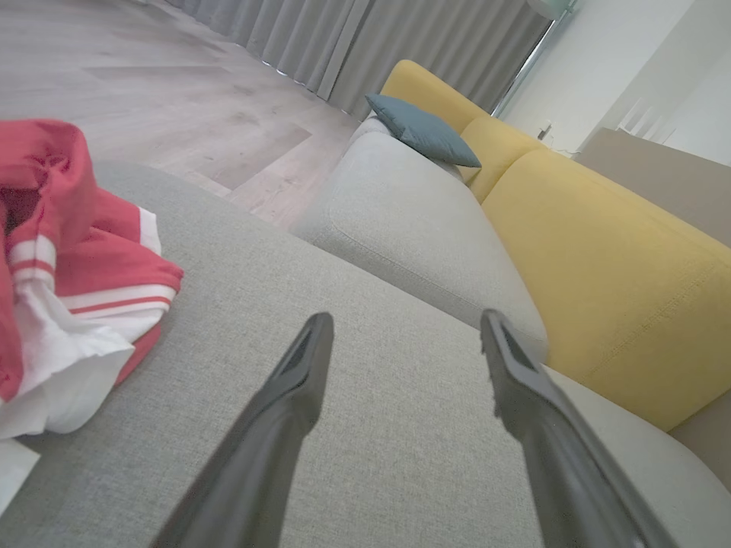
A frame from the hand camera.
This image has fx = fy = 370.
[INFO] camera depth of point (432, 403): 0.326m.
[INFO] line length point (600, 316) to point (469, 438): 0.559m.
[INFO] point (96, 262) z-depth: 0.238m.
